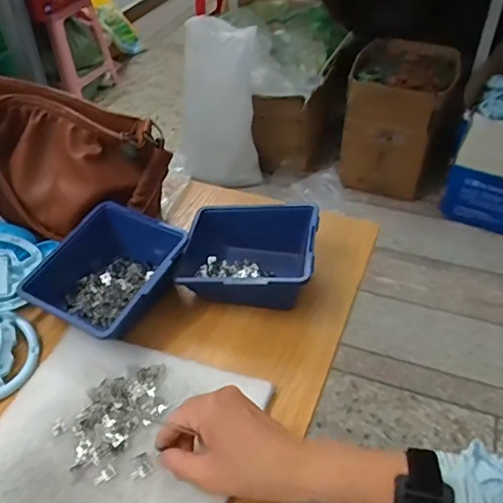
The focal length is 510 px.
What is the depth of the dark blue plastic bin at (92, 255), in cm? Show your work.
Edges: (160, 221), (63, 320)
Actual span ≈ 14.2 cm
Span in the image = √((160 − 63)² + (320 − 221)²) = 139 px
Depth = focal length × actual span ÷ span in the image = 510 × 14.2 ÷ 139 = 52.1 cm
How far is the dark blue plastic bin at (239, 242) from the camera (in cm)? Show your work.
Edges: (178, 264), (314, 264)
Actual span ≈ 14.5 cm
Span in the image = 314 − 178 = 136 px
Depth = focal length × actual span ÷ span in the image = 510 × 14.5 ÷ 136 = 54.4 cm
